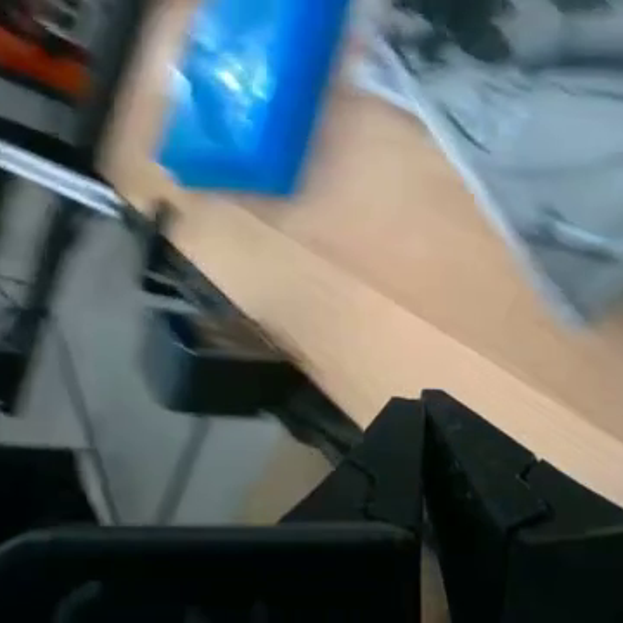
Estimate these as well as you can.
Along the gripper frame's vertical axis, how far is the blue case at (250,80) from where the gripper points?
up: 6.5 centimetres
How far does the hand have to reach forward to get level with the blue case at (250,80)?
20.1 centimetres
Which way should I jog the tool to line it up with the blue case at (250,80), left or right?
left
